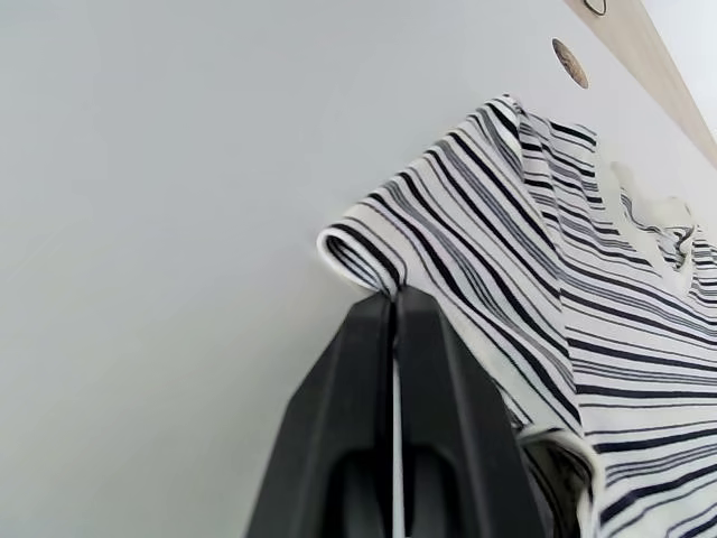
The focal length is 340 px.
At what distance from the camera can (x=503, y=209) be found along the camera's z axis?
0.491ft

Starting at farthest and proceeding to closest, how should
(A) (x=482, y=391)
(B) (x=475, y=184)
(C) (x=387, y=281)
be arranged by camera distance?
(B) (x=475, y=184) > (C) (x=387, y=281) > (A) (x=482, y=391)

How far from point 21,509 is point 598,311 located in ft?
0.691

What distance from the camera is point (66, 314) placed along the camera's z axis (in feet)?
0.239

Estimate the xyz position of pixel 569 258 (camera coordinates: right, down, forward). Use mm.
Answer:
(100, -14, 170)

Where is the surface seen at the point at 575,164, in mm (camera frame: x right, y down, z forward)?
(122, -73, 204)

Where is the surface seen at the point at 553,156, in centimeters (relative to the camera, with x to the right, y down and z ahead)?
(10.4, -7.4, 19.3)

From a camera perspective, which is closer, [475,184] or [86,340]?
[86,340]

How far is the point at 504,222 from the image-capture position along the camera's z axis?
14.7 cm

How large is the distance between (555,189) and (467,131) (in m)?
0.063

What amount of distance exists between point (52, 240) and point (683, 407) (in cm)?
25.9

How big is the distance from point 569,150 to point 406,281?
170mm

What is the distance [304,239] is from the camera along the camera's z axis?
0.097 metres

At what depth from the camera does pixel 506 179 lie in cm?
15.8

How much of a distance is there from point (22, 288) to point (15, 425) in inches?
1.08

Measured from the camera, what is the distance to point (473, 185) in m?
0.145

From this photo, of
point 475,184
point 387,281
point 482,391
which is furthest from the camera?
point 475,184

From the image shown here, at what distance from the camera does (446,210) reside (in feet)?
0.432

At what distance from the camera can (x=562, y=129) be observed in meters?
0.211

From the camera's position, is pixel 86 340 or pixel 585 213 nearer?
pixel 86 340

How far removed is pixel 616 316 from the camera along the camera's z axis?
0.568 ft

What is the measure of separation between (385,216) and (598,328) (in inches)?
4.89

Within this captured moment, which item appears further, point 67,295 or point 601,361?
point 601,361
